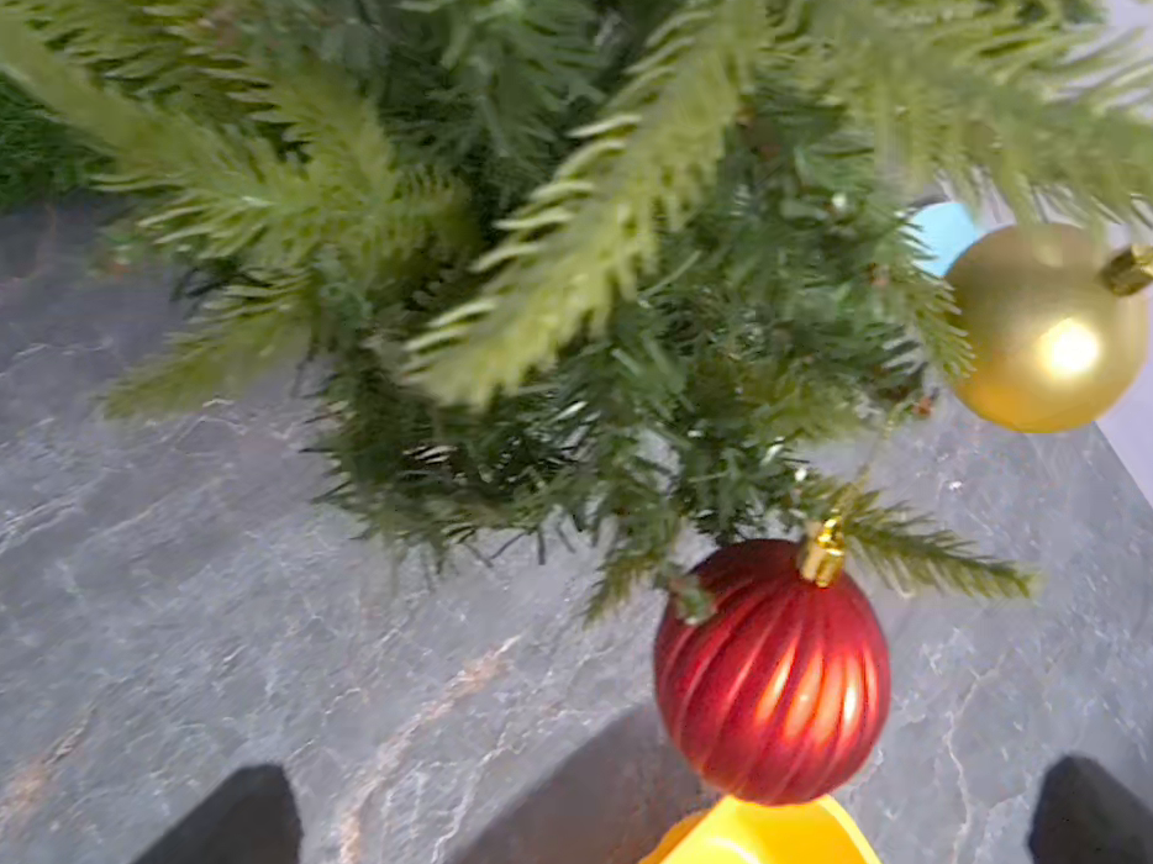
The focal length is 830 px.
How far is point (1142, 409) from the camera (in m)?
0.669
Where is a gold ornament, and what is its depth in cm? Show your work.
Pixel: (1052, 307)
Edges: (960, 314), (1147, 347)
Size in pixels = √((1147 − 960)² + (347 − 314)²) = 190 px
Physical size ≈ 5.0 cm
Distance = focal length × physical size ÷ size in pixels = 830 × 5.0 ÷ 190 = 21.8 cm
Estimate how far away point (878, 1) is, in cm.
10.6
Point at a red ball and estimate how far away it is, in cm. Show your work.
Pixel: (773, 683)
Edges: (656, 672), (889, 672)
Size in pixels = 889 − 656 = 233 px
Physical size ≈ 5.3 cm
Distance = focal length × physical size ÷ size in pixels = 830 × 5.3 ÷ 233 = 18.9 cm
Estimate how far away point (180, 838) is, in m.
0.080
